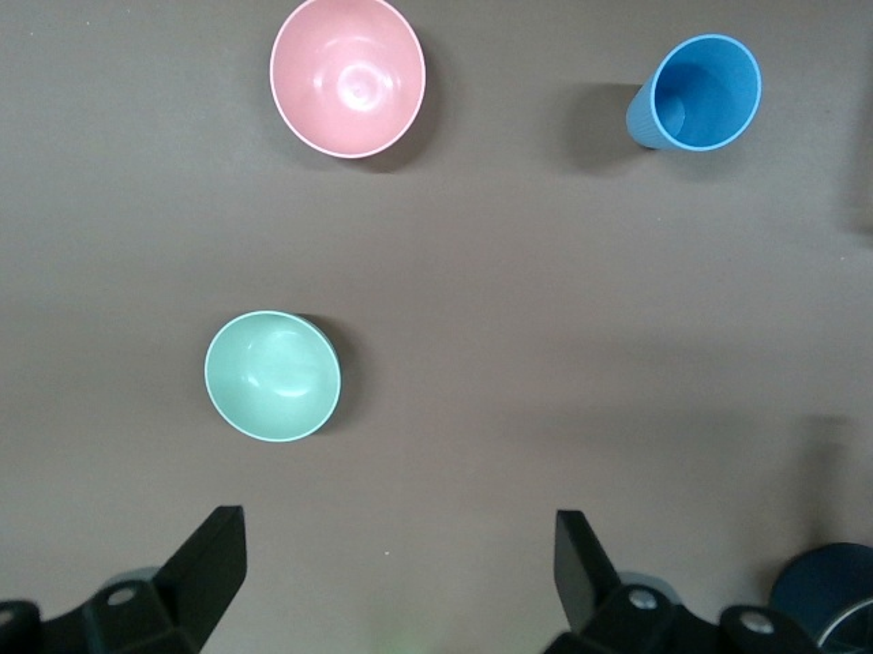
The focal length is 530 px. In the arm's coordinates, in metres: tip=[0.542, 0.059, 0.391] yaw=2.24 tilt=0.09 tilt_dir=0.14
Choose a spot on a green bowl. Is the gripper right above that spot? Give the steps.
Green bowl: at (270, 361)
Spot straight below the gripper: (443, 312)
Offset right in the picture ≈ -0.187 m
Offset up in the picture ≈ -0.053 m
Picture right, in the arm's axes = (cos(yaw), sin(yaw)) = (cos(2.24), sin(2.24)) = (-0.620, 0.784)
Picture up, in the arm's axes = (-sin(yaw), cos(yaw)) = (-0.784, -0.620)
Move = offset right × picture right + offset up × picture up = -0.187 × (-0.620, 0.784) + (-0.053) × (-0.784, -0.620) = (0.157, -0.114) m
Target = tip + move = (0.542, 0.059) + (0.157, -0.114) = (0.699, -0.055) m
Distance to move = √(0.157² + (-0.114)²) = 0.194 m
Lined up (within 0.02 m)? 0.194 ≥ 0.02, so no
